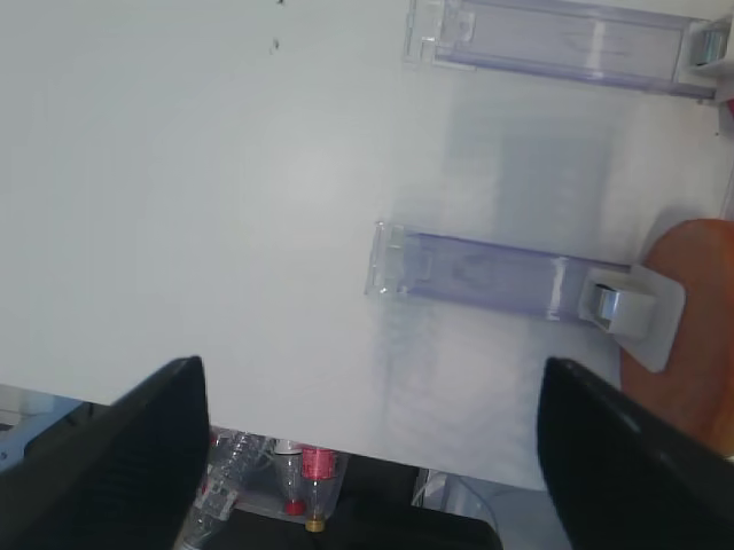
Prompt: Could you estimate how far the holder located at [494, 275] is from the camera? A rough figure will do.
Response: The camera sees the holder located at [494, 275] at a depth of 0.28 m.

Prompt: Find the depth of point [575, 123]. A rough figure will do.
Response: Measured from the camera, point [575, 123] is 0.27 m away.

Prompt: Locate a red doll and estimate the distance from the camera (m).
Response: The camera can't see the red doll from here.

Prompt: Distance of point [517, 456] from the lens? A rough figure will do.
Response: The camera sees point [517, 456] at a depth of 0.30 m.

